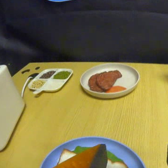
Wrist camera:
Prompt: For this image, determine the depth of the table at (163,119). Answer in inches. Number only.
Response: 13.6

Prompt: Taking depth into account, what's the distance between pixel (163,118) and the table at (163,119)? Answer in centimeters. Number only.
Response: 0.3

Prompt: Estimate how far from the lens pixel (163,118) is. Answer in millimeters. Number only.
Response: 347

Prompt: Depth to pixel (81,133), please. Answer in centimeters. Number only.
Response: 36.3

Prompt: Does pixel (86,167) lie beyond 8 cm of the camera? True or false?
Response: true

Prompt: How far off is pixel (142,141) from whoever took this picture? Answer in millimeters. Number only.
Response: 299

